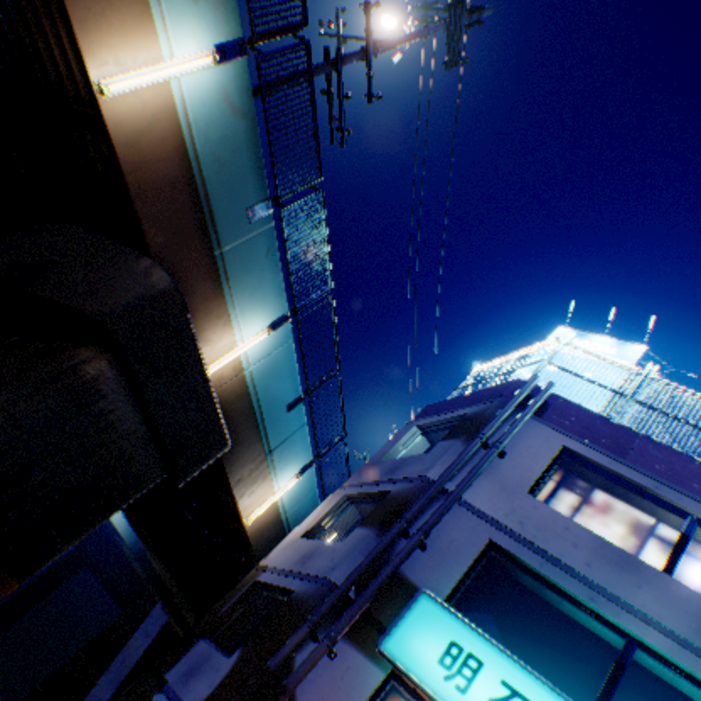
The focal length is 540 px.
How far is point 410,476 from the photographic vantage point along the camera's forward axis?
11865 millimetres

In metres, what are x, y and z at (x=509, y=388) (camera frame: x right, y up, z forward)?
(3.91, -0.98, 13.27)

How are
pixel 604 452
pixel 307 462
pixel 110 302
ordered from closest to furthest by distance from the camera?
pixel 110 302 → pixel 604 452 → pixel 307 462

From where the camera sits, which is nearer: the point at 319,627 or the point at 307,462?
the point at 319,627

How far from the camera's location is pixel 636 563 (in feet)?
31.5

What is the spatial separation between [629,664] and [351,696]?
4775 millimetres

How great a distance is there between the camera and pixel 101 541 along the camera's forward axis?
37.1 metres

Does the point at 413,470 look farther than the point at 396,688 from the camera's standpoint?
Yes

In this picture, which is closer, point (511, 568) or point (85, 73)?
point (85, 73)

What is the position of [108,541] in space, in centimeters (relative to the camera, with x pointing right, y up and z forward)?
(-1726, -1375, 3759)

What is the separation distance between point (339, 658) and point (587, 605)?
14.4ft

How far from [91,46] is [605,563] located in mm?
11351

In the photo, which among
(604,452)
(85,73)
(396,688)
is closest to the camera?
(85,73)

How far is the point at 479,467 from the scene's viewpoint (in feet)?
36.1

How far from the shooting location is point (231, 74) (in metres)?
8.59

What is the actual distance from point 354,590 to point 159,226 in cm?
707

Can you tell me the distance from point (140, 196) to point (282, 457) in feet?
25.2

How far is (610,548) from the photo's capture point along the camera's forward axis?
986 centimetres

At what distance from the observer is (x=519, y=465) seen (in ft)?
37.5

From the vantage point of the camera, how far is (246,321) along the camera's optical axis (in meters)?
10.9

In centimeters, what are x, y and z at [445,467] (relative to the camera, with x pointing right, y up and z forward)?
(204, -255, 1149)

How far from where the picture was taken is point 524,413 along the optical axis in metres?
12.1

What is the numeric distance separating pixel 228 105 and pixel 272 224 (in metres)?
2.29
